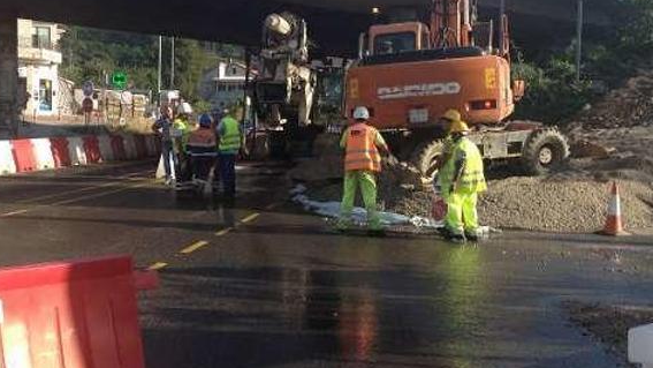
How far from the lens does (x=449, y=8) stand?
714 inches

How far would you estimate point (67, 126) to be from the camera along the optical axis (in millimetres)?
55528

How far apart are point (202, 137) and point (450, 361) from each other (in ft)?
39.7

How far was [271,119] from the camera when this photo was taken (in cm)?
2485

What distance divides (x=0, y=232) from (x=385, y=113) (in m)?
7.26

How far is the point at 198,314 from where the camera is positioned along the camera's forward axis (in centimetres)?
793

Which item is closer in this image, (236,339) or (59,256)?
(236,339)

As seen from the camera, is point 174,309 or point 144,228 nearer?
point 174,309

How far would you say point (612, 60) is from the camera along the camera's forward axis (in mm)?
38959

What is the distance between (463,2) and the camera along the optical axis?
18.2 metres

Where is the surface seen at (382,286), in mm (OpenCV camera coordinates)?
(579, 1060, 9428)

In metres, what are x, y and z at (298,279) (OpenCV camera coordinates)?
(-0.30, 1.03, 9.74)

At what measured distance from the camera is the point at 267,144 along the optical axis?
25.3 metres

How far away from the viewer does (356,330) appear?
7.51 m

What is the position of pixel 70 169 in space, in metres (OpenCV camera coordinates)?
(-7.92, -0.47, 27.58)

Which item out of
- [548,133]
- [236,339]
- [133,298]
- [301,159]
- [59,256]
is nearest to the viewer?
[133,298]

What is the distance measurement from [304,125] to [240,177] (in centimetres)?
281

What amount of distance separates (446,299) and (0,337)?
5.09 metres

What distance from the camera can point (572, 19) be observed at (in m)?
41.2

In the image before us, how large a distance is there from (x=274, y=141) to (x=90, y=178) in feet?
18.1

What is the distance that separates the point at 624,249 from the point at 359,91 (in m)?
6.19

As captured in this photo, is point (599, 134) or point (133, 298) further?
point (599, 134)

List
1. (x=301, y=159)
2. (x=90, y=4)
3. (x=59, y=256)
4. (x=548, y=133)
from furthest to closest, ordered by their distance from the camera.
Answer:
(x=90, y=4)
(x=301, y=159)
(x=548, y=133)
(x=59, y=256)
